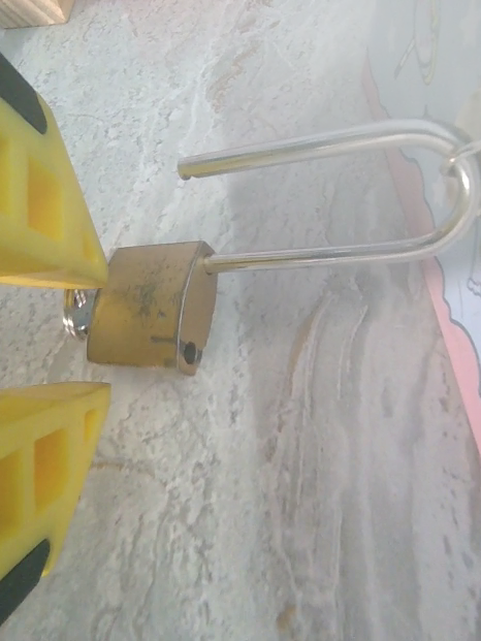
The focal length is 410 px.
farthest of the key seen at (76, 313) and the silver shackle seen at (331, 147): key
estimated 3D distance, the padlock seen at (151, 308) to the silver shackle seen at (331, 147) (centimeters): 4.7
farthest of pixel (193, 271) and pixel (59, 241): pixel (193, 271)
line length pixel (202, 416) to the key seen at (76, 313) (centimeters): 4.1
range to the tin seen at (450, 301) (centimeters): 8.8
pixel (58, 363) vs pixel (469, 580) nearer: pixel (469, 580)
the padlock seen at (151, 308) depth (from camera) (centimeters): 8.6
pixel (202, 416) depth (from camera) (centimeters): 9.3
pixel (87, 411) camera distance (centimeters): 7.6
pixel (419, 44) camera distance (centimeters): 8.6
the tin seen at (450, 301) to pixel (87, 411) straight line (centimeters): 7.9
